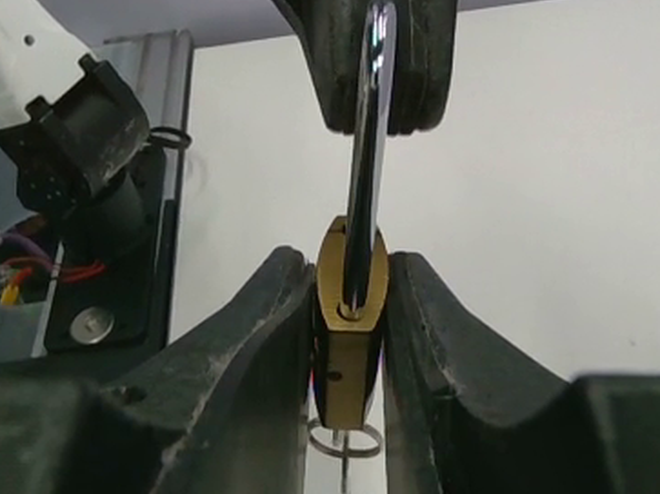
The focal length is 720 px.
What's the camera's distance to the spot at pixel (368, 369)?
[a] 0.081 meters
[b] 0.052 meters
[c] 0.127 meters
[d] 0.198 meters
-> [c] 0.127 meters
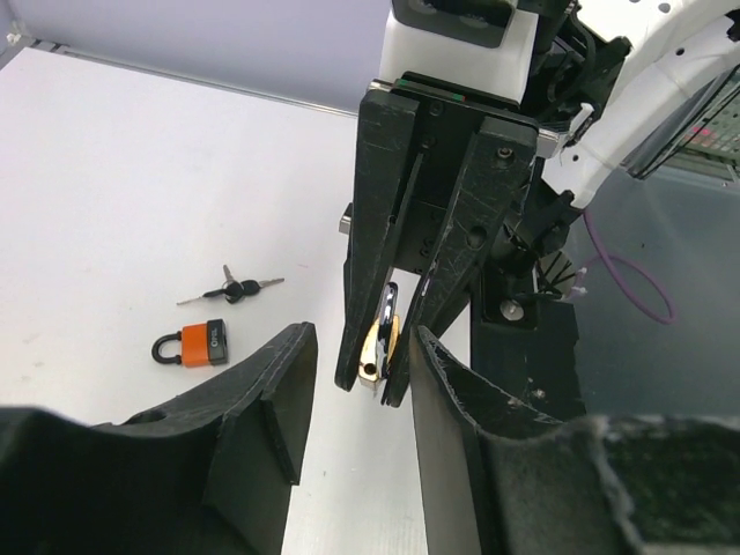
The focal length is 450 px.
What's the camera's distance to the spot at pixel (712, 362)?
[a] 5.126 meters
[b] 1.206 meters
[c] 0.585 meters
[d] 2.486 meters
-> [c] 0.585 meters
